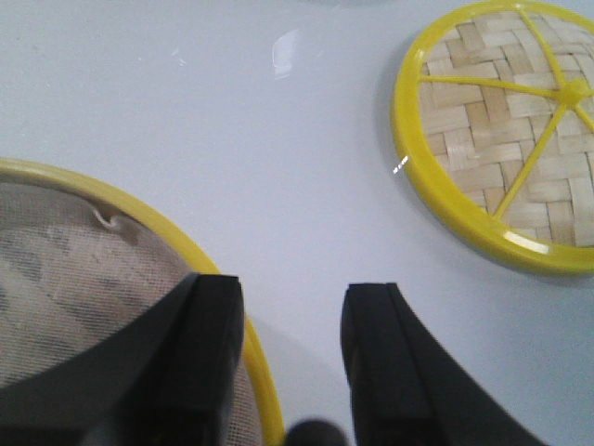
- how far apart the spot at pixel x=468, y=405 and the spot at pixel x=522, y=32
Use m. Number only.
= 0.352
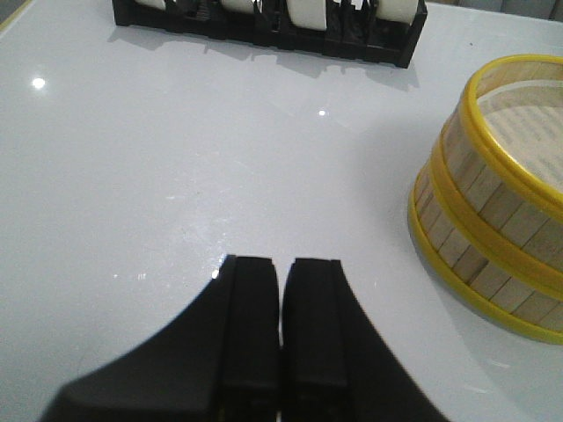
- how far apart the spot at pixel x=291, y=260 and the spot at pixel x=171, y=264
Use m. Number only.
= 0.099
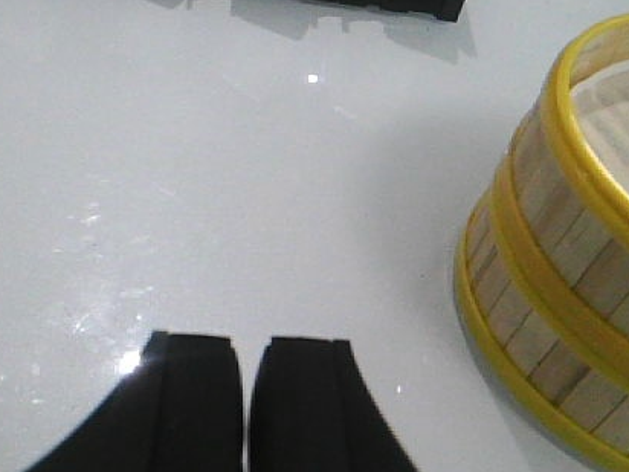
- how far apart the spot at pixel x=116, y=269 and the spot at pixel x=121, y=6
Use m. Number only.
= 0.246
